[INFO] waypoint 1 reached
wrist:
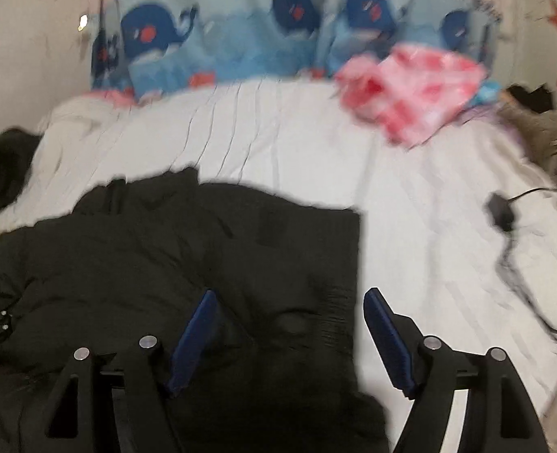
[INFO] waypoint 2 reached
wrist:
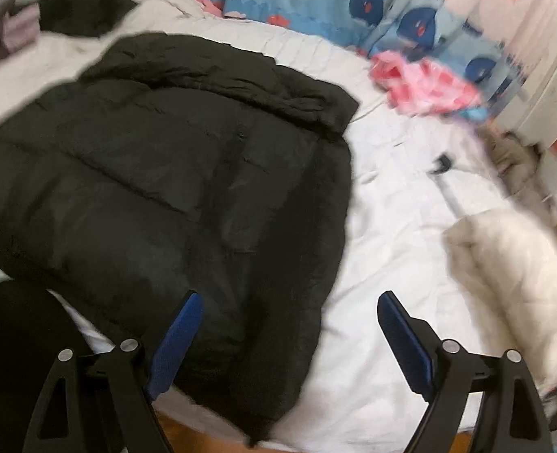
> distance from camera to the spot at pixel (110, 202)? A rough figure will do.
176 mm
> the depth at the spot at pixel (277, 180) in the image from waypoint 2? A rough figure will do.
241 mm
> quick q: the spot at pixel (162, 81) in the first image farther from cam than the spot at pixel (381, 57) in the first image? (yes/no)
Yes
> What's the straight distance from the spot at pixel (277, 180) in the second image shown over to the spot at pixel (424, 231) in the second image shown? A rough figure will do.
203 mm
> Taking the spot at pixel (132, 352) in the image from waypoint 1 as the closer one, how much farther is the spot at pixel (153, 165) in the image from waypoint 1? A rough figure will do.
349 mm
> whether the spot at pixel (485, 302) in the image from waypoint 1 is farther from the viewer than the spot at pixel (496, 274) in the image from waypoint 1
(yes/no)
No
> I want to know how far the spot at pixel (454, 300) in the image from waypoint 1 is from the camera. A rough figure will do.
163 mm
